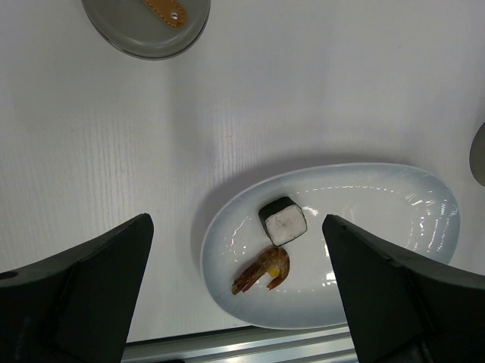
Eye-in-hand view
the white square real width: 4 cm.
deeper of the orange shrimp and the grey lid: The orange shrimp.
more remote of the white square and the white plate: The white plate.
